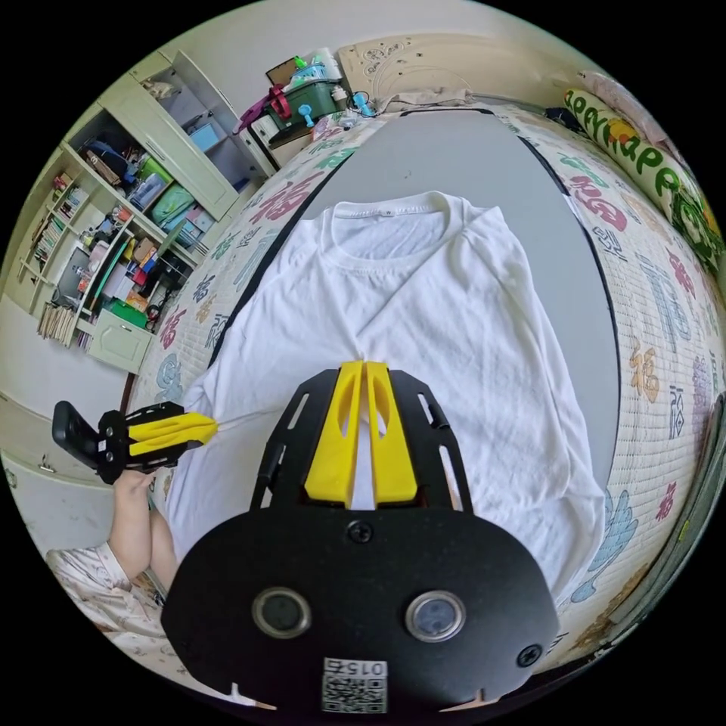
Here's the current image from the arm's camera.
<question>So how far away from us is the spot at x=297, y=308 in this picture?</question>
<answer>0.370 m</answer>
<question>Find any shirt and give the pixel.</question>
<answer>x=452, y=318</answer>
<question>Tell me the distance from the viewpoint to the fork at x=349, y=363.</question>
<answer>I don't see a fork.</answer>
